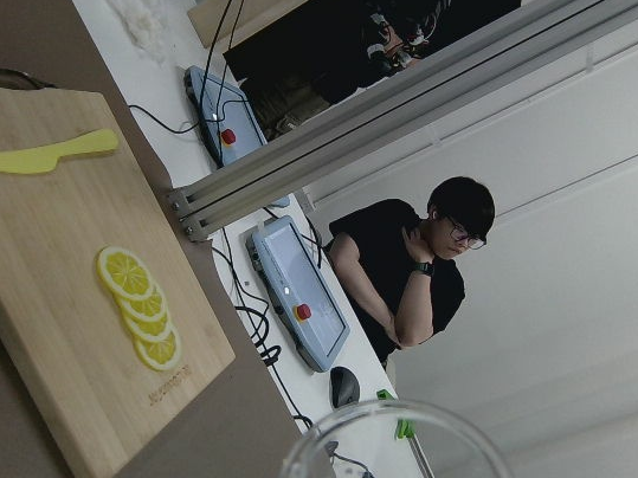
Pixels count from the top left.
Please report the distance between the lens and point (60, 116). approx. 0.53 metres
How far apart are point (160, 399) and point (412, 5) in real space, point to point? approx. 0.95 metres
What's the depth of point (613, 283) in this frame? approx. 2.38 metres
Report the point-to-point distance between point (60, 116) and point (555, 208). approx. 2.24 metres
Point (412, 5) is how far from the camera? approx. 1.12 metres
